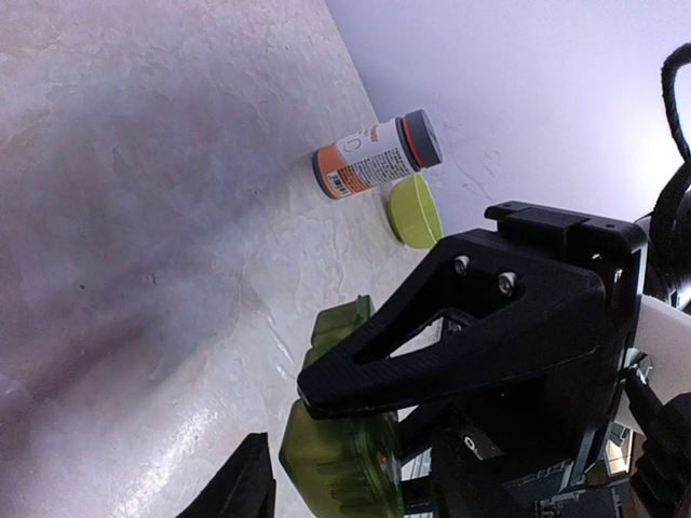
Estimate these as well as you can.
measured distance the point at (435, 305) to the point at (608, 127) (centimetres): 69.6
range the point at (590, 291) to the point at (189, 460) (centimetres): 16.4
lens-to-point at (590, 291) distance (centimetres): 8.1
